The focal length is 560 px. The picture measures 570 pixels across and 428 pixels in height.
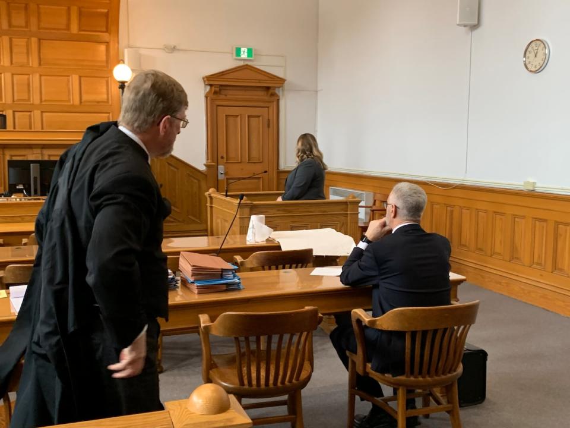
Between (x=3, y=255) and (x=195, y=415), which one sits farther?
(x=3, y=255)

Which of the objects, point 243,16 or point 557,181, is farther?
point 243,16

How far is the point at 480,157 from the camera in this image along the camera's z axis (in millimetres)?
6168

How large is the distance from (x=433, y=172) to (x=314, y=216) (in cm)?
223

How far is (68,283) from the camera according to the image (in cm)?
166

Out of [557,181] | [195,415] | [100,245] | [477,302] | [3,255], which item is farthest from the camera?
[557,181]

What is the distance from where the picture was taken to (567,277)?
5.04 metres

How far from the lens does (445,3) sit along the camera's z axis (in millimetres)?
6660

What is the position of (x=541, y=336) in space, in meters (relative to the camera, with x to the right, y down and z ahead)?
(2.04, 0.98, 4.46)

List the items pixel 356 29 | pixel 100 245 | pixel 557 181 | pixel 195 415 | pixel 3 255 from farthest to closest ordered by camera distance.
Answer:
pixel 356 29 → pixel 557 181 → pixel 3 255 → pixel 100 245 → pixel 195 415

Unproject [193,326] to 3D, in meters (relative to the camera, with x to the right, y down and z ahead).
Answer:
(-0.43, 0.53, 2.64)

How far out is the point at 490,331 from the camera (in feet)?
15.1

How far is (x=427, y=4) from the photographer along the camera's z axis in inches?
276

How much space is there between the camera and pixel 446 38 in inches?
262

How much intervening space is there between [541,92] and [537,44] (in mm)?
449

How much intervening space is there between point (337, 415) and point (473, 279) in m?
3.61

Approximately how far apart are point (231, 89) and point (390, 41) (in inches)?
123

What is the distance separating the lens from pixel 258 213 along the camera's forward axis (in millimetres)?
5270

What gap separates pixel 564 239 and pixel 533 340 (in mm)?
1178

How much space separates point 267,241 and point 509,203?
2.81 meters

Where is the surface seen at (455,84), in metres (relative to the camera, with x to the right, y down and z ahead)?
(1.99, -1.51, 6.54)

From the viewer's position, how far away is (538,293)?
5.32 m

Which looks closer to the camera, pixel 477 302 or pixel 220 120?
pixel 477 302
